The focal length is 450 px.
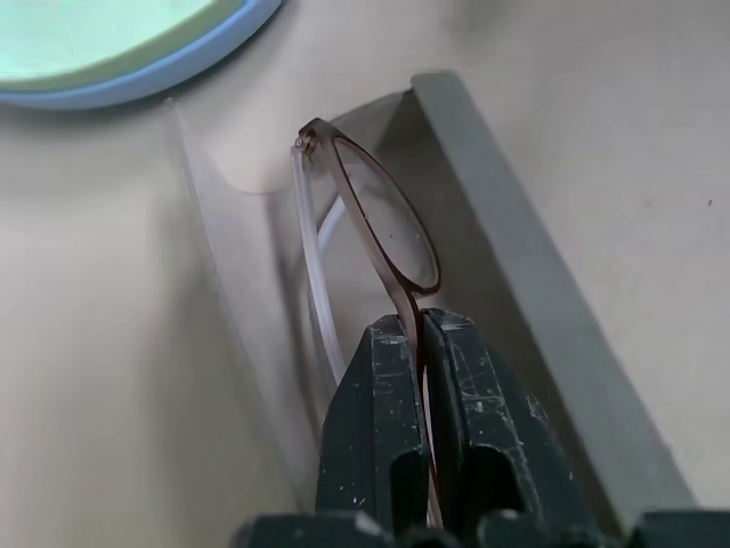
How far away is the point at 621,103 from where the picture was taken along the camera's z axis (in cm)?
17.5

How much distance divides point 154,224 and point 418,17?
0.140m

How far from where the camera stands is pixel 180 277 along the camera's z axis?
16.9 cm

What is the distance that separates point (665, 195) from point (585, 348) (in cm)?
7.7

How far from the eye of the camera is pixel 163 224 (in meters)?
0.177

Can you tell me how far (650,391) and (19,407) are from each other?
0.705 feet

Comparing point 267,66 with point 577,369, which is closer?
point 577,369

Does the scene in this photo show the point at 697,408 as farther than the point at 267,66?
No

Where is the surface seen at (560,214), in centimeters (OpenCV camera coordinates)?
(6.8, -2.1, 15.7)

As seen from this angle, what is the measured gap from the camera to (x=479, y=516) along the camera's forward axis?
6.6 cm

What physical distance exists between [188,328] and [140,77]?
9.3 centimetres

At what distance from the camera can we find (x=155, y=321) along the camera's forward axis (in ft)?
0.543

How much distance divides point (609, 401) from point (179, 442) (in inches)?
5.23

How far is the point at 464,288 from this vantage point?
0.134m

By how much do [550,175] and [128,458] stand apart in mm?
179

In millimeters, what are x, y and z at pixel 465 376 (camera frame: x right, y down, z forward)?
(16, 16, 73)

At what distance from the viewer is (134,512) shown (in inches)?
5.76

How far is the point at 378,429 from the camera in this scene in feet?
0.212

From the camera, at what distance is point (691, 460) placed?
13.3 cm

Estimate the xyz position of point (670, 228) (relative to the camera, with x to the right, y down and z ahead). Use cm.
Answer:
(10.6, -1.6, 15.4)
